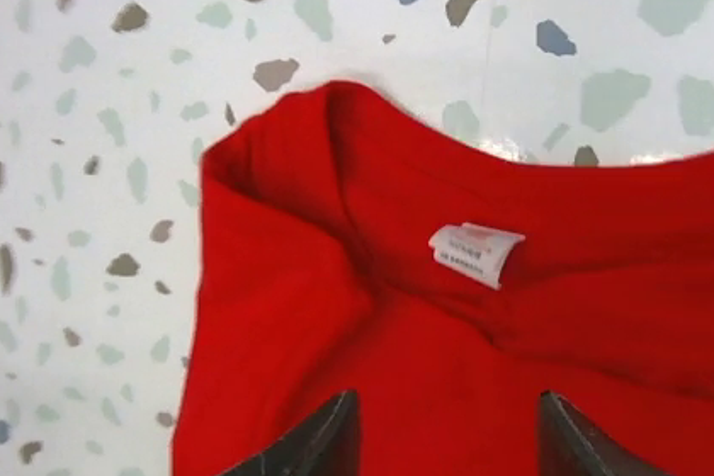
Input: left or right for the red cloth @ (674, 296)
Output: right
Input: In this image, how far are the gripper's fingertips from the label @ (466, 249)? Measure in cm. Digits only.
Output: 10
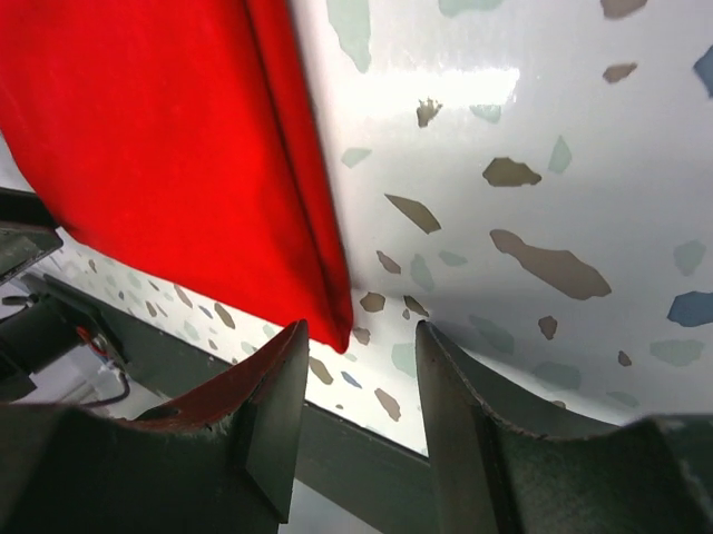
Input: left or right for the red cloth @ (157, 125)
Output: left
